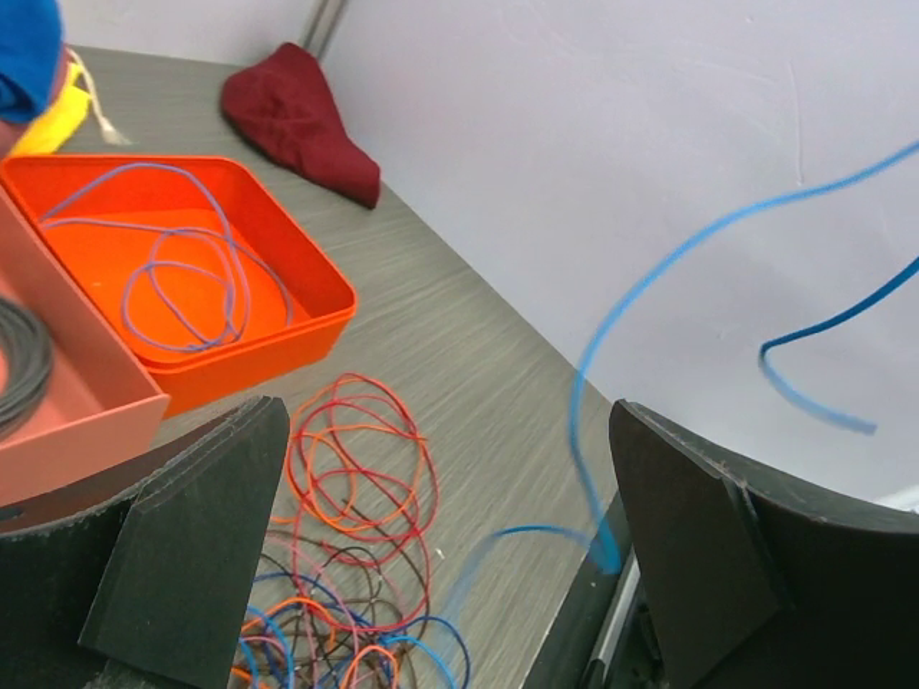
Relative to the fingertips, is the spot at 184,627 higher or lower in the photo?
lower
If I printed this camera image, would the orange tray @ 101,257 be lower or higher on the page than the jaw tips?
higher
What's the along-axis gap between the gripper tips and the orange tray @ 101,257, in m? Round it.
approx. 0.23 m
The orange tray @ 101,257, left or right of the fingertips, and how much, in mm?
255 mm to the left
